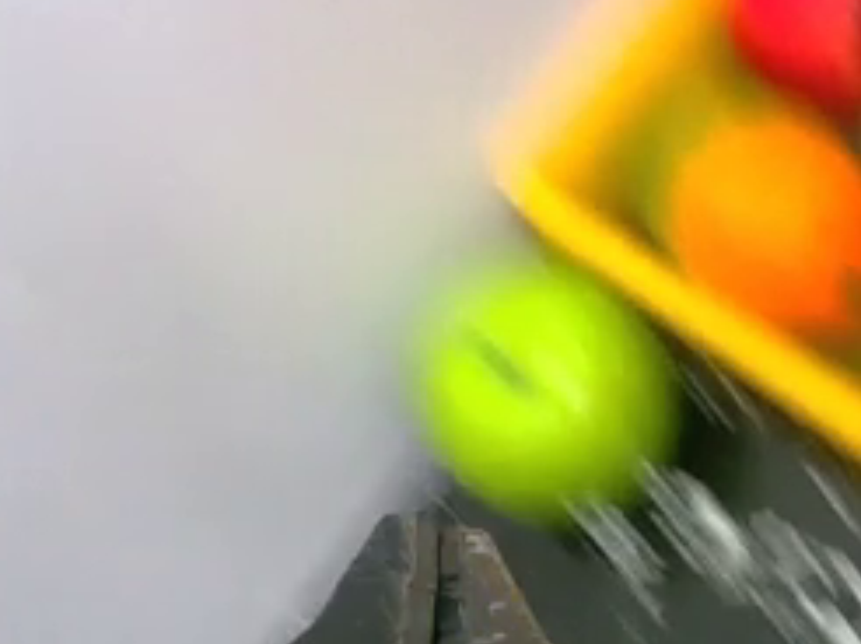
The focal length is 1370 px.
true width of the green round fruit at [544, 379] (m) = 0.09
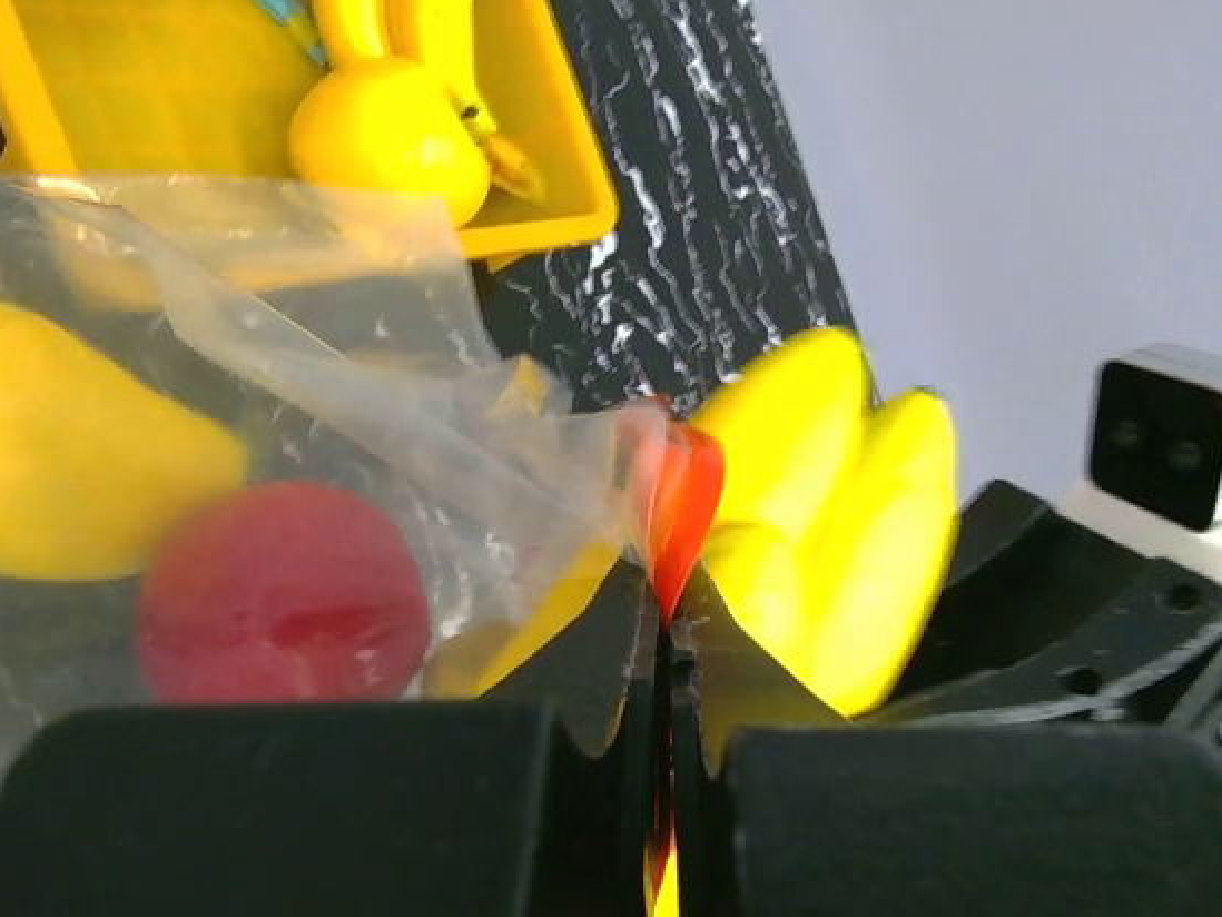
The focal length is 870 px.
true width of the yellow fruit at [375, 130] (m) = 0.07
